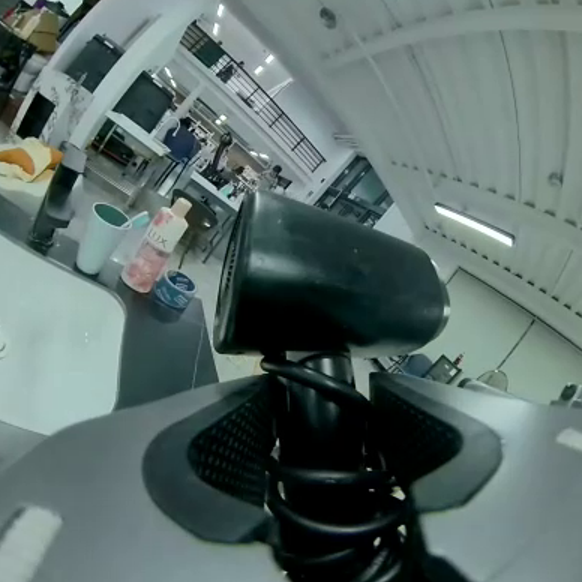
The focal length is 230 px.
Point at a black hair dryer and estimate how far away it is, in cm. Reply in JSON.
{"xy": [333, 282], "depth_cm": 9.8}
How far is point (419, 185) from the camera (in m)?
3.403
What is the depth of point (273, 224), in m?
0.096
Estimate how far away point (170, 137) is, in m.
2.201
